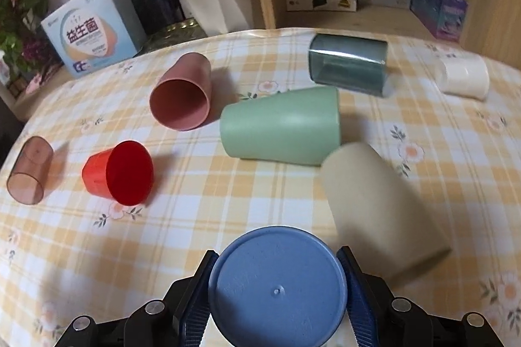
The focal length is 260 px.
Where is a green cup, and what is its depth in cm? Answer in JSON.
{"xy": [293, 126], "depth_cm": 20.7}
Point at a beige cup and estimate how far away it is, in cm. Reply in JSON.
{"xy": [394, 240], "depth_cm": 13.9}
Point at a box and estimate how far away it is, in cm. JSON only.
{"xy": [437, 6], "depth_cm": 37.6}
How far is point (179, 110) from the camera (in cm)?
30.6
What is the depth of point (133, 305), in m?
0.197
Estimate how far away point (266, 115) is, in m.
0.214
